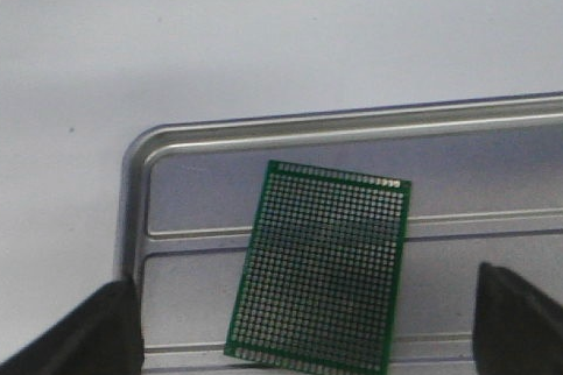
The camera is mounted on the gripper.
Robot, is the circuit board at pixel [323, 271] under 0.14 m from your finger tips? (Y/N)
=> Y
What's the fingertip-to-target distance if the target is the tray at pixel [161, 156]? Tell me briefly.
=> The tray at pixel [161, 156] is 0.152 m away.
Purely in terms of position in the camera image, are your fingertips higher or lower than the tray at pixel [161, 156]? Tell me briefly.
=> In the camera image, the fingertips appear lower than the tray at pixel [161, 156].
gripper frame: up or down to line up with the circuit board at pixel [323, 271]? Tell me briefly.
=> Shift down.
